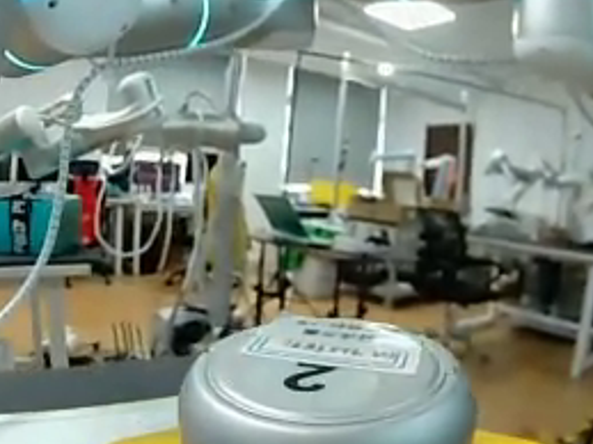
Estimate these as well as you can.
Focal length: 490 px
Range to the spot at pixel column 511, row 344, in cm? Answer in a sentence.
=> Relative to the camera, the spot at pixel column 511, row 344 sits at a depth of 303.6cm.
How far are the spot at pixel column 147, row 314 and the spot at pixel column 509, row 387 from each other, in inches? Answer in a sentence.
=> The vector from the spot at pixel column 147, row 314 to the spot at pixel column 509, row 387 has a length of 93.0in.
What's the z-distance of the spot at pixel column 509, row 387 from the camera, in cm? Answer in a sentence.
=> Measured from the camera, the spot at pixel column 509, row 387 is 229.6cm away.
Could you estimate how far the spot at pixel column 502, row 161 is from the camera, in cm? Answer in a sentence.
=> The range from the camera to the spot at pixel column 502, row 161 is 321.9cm.
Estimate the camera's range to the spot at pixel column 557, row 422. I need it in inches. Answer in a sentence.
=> The distance between the lens and the spot at pixel column 557, row 422 is 73.1in.
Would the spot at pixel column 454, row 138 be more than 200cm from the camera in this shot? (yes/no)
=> Yes
